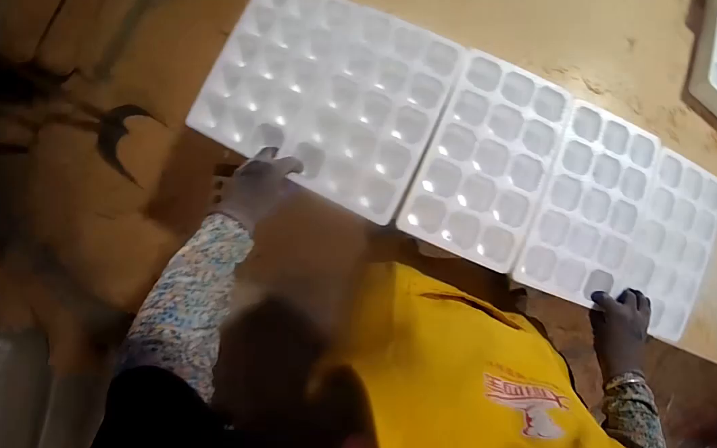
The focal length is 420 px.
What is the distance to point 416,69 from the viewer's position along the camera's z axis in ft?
1.95

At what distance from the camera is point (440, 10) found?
65.8 centimetres

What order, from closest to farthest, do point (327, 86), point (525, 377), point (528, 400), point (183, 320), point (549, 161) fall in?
point (528, 400), point (525, 377), point (183, 320), point (549, 161), point (327, 86)

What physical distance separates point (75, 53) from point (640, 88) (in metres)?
1.85

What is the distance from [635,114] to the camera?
607 mm

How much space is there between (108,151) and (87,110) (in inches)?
7.69

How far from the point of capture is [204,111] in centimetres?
64.0

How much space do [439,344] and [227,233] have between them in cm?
26.8

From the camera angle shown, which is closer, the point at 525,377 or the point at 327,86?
the point at 525,377

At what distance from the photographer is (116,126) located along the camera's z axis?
1386 mm

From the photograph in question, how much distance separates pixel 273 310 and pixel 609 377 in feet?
3.77

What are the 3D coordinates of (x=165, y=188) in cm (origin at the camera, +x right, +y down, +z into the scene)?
(-72.8, -11.4, 145.1)

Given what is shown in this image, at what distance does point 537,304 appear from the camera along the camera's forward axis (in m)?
1.28

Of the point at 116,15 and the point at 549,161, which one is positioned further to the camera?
the point at 116,15

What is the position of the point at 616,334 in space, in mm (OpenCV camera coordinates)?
(368, 174, 501)

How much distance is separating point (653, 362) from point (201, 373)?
1783 millimetres

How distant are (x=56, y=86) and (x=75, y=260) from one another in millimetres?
729

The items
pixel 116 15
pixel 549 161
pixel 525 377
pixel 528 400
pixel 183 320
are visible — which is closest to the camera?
pixel 528 400

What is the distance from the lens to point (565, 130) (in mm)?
564

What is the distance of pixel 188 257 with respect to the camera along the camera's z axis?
1.459 ft

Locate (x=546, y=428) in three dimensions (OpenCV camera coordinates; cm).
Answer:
(13.6, 15.5, 25.6)

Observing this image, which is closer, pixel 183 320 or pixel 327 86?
pixel 183 320

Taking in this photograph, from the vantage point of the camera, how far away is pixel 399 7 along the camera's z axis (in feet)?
2.17
